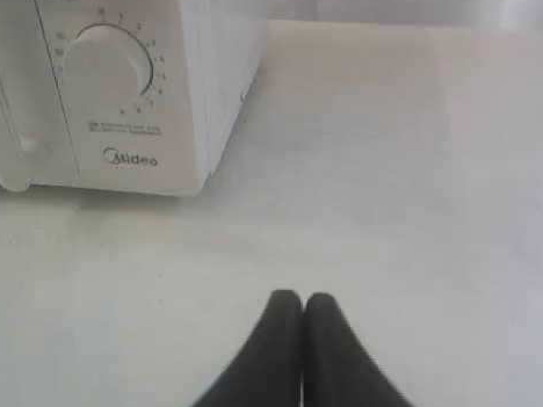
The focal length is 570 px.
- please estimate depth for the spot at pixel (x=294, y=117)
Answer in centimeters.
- About 48.1 cm
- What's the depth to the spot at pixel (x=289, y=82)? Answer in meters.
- About 0.535 m
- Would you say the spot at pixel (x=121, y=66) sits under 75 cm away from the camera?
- Yes
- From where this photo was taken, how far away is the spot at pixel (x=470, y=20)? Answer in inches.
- About 29.0 in
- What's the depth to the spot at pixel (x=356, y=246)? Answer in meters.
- About 0.349 m
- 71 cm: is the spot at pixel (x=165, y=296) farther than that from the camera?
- No
